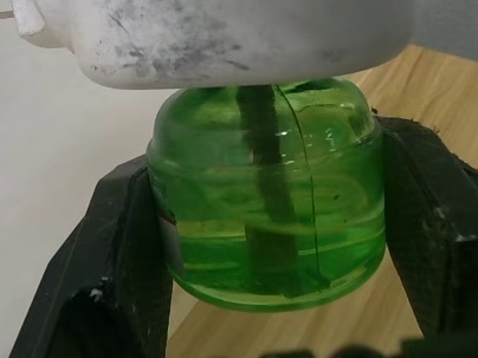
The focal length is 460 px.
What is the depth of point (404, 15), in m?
0.062
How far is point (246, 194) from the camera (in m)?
0.075
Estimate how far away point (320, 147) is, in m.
0.075
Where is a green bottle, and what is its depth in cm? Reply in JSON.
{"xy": [265, 173], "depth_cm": 7.4}
